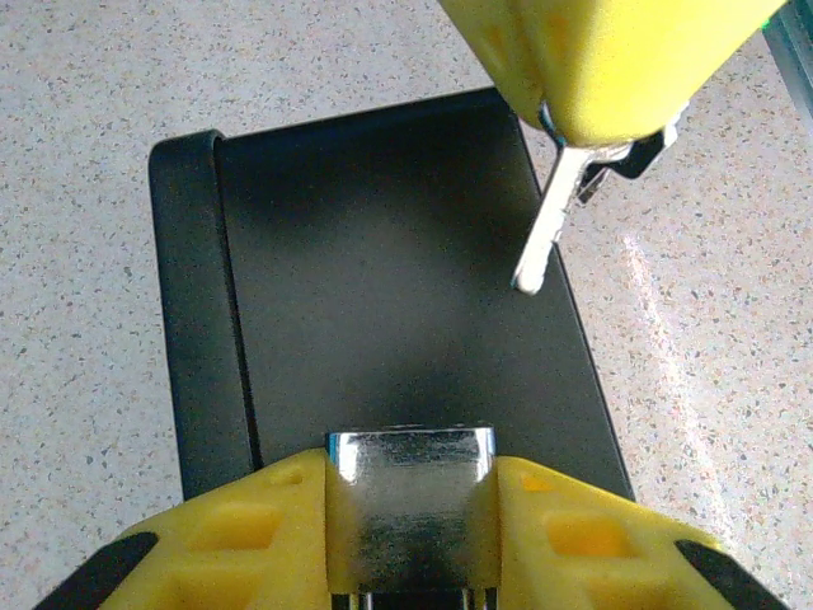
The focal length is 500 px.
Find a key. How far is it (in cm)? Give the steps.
Location: (574, 159)
Edge pixels: (513, 276), (595, 147)
Apparent span = √((595 - 513)² + (276 - 147)²) = 153 px
Actual span ≈ 2.1 cm
Depth = focal length × actual span / apparent span = 500 × 2.1 / 153 = 6.9 cm
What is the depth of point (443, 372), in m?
0.10
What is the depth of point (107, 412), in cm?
27.6
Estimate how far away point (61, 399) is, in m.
0.28
